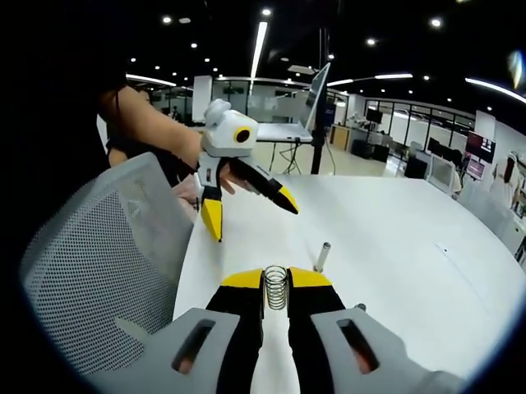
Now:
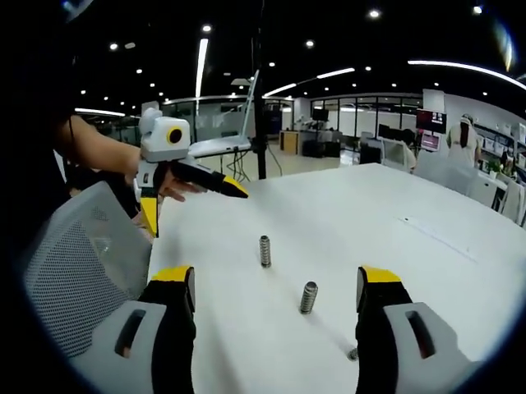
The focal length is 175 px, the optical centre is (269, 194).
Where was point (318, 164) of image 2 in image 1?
[364, 165]
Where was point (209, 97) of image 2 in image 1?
[264, 79]
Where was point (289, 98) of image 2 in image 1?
[345, 93]
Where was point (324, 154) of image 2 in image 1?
[371, 156]
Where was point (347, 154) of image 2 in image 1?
[393, 161]
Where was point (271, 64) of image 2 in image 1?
[330, 56]
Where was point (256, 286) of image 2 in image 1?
hidden
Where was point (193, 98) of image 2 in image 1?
[248, 78]
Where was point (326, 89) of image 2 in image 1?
[382, 90]
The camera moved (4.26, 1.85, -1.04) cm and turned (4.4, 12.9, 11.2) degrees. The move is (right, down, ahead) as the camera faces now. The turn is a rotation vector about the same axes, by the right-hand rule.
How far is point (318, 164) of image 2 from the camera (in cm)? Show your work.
Same point in image 1: (364, 165)
Lens distortion: too large to triangulate
Depth ≈ 418.7 cm
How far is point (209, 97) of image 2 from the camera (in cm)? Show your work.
Same point in image 1: (264, 79)
Lens distortion: too large to triangulate
Depth ≈ 492.9 cm
